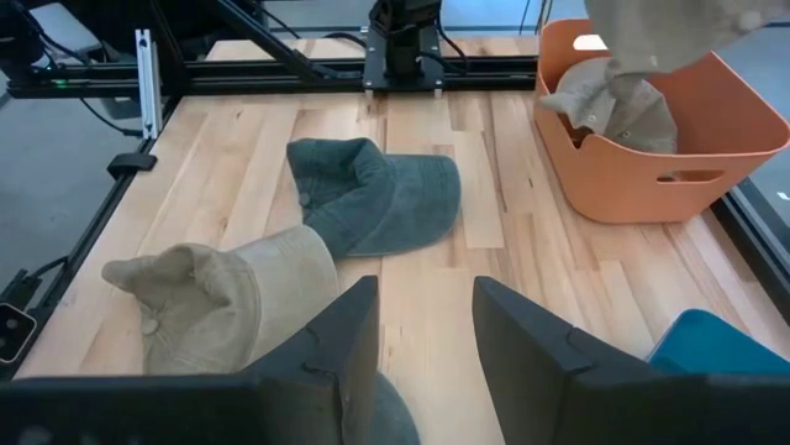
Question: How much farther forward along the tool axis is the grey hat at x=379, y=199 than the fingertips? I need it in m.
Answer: Still 0.308 metres.

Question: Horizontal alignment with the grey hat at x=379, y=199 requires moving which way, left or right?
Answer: Left, as far as I can tell.

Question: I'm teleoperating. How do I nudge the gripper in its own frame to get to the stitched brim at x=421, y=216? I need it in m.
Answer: Shift 0.020 metres right, 0.089 metres down and 0.317 metres forward.

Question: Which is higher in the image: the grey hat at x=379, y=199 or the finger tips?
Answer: In the image, the grey hat at x=379, y=199 appears higher than the finger tips.

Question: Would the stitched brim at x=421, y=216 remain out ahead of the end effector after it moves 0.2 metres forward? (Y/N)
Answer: Y

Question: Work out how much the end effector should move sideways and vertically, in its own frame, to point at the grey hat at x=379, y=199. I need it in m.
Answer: The sideways and vertical offset from the gripper's axis to the grey hat at x=379, y=199 is 0.025 metres left and 0.067 metres down.

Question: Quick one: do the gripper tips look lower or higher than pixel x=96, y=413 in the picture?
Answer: The gripper tips are higher in the picture.

